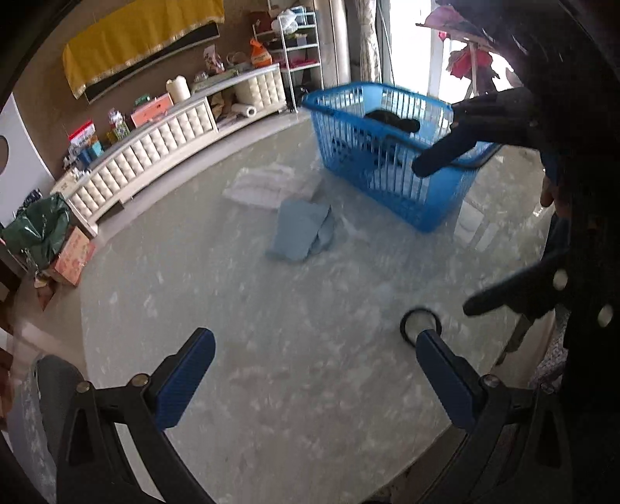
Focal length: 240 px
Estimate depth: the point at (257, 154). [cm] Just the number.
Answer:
44.4
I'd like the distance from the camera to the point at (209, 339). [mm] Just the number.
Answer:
103
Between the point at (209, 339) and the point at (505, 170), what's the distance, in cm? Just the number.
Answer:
58.0
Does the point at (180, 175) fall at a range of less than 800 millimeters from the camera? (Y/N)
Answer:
N
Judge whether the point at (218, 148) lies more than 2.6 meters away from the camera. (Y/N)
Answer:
N
